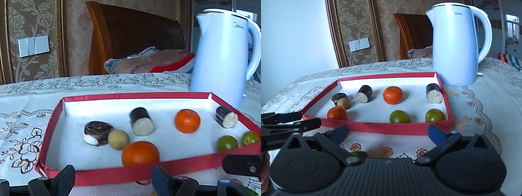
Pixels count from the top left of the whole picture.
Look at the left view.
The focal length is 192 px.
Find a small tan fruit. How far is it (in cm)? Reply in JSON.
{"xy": [118, 139], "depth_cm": 24.9}
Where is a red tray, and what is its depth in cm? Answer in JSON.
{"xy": [104, 176], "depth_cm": 19.2}
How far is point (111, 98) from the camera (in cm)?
35.6
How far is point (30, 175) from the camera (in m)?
0.213
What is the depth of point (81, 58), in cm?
119.7
